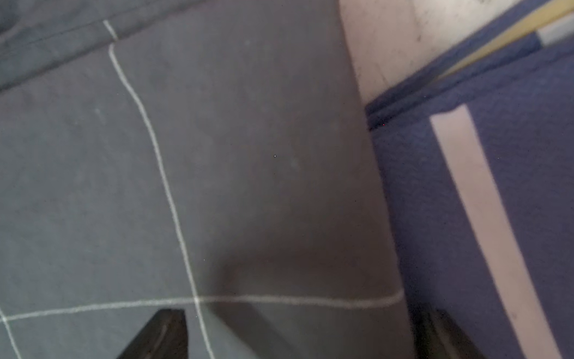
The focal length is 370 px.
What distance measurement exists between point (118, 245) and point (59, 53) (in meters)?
0.057

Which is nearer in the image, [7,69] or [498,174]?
[498,174]

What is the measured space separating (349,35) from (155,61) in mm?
53

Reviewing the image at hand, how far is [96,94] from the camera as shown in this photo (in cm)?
10.7

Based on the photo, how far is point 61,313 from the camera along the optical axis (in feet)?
0.470

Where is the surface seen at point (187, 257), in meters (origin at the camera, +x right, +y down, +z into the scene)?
(-0.029, 0.021, 0.117)

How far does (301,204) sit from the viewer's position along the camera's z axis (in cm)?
9.8

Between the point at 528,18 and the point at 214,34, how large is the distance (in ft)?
0.251

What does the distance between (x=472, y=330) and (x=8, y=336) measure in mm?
170

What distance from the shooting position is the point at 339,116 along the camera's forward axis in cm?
8.7

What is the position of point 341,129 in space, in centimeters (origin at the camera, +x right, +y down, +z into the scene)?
(1.3, -1.2, 8.8)

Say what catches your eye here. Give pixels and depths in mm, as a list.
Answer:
- cloth (120, 159): 112 mm

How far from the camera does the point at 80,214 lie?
12.3cm

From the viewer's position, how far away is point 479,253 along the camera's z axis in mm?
97

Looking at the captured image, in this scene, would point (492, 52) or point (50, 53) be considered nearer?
point (492, 52)

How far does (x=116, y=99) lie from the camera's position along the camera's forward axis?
10.6 centimetres

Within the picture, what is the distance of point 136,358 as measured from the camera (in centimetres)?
8.1

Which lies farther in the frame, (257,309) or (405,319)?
(257,309)
